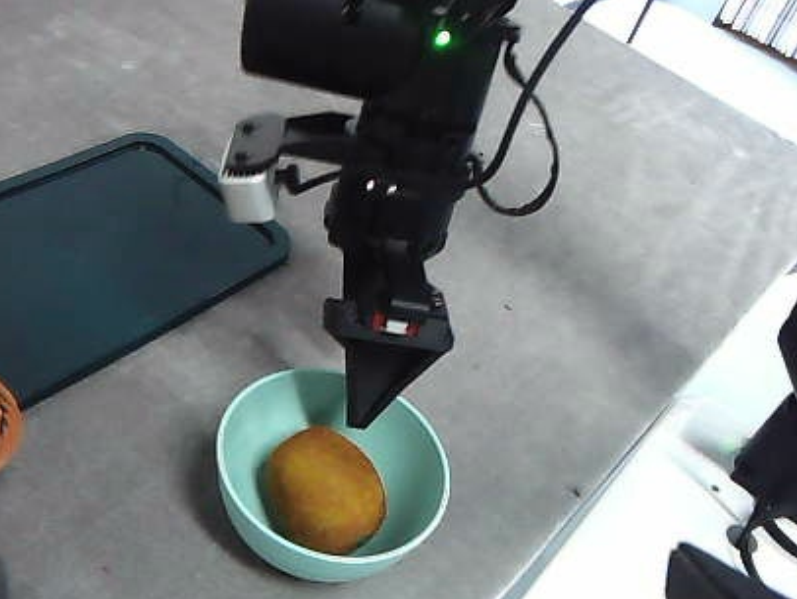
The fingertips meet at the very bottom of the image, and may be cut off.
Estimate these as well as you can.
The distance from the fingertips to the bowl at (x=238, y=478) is 350 mm.
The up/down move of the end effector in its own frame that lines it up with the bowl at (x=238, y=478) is 151 mm down.
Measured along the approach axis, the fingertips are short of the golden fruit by 289 mm.
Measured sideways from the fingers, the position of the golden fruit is 10 mm left.
